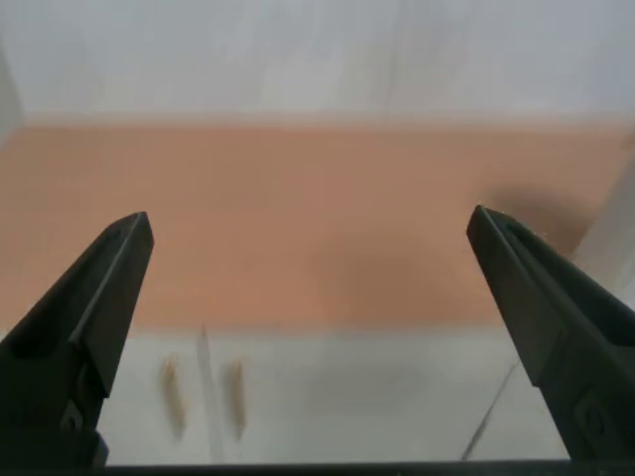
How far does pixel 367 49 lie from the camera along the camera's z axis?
87.5 cm

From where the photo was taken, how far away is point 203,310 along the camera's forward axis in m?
0.438

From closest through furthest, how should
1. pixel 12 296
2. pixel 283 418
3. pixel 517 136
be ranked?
pixel 12 296 → pixel 283 418 → pixel 517 136

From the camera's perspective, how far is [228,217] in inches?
22.48

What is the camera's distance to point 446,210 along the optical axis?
620mm

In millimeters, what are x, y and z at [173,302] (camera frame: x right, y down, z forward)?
(-153, 68, 444)

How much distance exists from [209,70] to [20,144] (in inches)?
15.23

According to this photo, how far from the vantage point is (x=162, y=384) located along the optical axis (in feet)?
1.748

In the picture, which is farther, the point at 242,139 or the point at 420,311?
the point at 242,139

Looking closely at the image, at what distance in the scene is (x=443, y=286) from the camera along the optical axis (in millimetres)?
493

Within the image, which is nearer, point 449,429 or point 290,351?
point 290,351

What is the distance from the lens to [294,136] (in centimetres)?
78.8

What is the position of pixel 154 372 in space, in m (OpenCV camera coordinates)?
(-0.206, 0.169, 0.521)

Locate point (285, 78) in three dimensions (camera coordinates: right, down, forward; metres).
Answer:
(-0.069, -0.335, 0.897)

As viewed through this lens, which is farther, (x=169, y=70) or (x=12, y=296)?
(x=169, y=70)

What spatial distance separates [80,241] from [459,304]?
45.4cm

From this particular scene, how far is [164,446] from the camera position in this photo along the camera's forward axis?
68.1cm

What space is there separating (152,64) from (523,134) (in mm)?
748

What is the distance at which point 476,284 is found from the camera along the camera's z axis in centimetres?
49.7

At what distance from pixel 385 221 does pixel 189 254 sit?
262 mm

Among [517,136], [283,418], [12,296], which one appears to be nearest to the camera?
[12,296]

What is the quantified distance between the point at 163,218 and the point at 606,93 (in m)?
0.982

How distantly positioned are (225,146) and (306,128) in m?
0.168
